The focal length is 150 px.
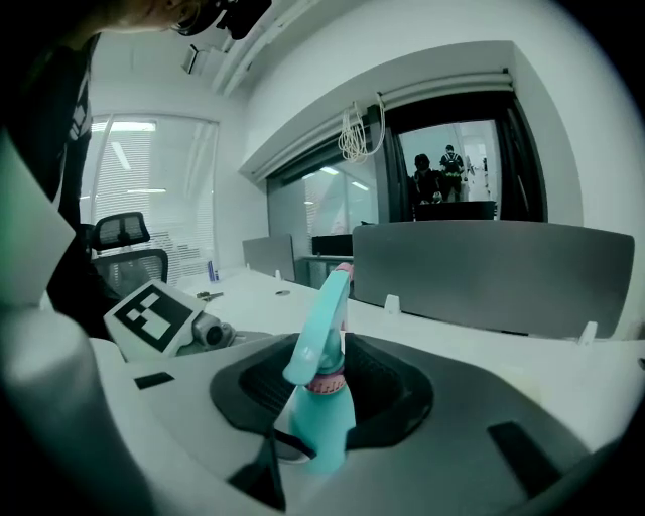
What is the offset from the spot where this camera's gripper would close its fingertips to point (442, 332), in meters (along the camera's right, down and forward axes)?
(0.280, 0.113, 0.172)

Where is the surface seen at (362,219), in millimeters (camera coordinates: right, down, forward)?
(313, -332, 1195)

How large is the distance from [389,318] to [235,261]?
153.8cm

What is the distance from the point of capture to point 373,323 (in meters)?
0.37

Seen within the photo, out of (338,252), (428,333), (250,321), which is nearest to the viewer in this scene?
(428,333)

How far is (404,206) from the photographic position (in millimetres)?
803

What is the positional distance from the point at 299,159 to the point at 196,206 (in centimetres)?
106.0

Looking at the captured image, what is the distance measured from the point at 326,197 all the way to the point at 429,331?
1.34m

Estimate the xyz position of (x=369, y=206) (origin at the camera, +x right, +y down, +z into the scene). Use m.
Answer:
(0.349, -0.414, 1.107)

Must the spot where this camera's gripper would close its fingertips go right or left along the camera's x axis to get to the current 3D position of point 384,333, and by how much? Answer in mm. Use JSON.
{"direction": "right", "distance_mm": 147}

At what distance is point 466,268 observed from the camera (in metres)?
0.26

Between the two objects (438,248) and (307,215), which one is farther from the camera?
(307,215)

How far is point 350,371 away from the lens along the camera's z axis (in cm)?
9.5

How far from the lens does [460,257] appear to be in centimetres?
26.2

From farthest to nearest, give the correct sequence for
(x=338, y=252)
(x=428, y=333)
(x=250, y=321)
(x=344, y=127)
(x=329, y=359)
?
(x=338, y=252)
(x=344, y=127)
(x=250, y=321)
(x=428, y=333)
(x=329, y=359)

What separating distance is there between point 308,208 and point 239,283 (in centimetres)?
105.8

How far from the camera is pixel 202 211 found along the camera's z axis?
1.17 m

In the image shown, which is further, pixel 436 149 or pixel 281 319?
pixel 436 149

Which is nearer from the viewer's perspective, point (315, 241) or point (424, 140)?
point (424, 140)

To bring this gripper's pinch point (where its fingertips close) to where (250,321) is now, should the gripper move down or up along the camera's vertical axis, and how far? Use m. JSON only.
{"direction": "down", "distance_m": 0.131}

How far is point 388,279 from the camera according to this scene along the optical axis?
0.39m

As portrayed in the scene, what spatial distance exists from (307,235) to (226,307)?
1284 millimetres

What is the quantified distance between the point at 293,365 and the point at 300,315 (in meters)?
0.38

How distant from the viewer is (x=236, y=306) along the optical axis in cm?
51.1

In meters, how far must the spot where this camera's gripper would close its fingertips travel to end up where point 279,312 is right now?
0.40

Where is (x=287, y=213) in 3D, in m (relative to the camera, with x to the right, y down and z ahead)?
(-0.411, -0.537, 1.678)

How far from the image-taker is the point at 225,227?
4.418 feet
